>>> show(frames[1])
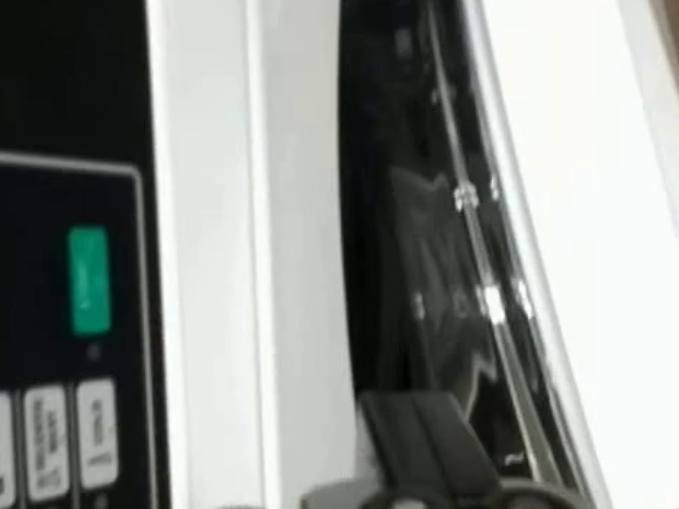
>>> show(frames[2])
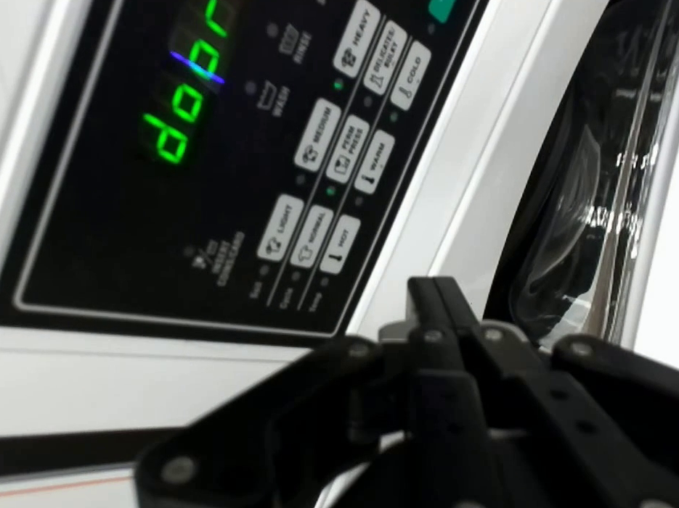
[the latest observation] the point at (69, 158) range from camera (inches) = 5.3
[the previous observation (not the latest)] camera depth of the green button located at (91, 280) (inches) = 9.1
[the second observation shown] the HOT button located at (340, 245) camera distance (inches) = 8.2
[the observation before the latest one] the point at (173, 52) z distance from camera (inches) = 10.3
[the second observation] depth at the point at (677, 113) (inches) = 11.0
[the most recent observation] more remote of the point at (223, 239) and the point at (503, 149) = point at (503, 149)
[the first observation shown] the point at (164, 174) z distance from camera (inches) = 10.1
